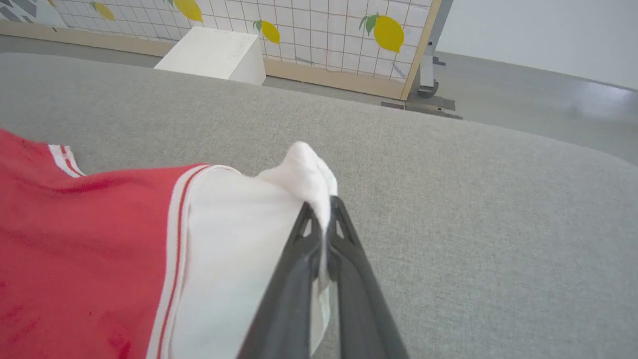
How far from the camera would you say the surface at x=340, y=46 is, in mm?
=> Around 767 millimetres.
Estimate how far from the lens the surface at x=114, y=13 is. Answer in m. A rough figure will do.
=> Around 0.85 metres.
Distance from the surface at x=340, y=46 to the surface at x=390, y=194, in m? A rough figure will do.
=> Around 0.65 metres.
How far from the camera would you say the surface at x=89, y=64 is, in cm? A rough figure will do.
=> Around 37 centimetres.
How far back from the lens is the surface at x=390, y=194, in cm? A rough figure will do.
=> Around 26 centimetres.
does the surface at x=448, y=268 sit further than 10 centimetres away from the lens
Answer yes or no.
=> Yes.
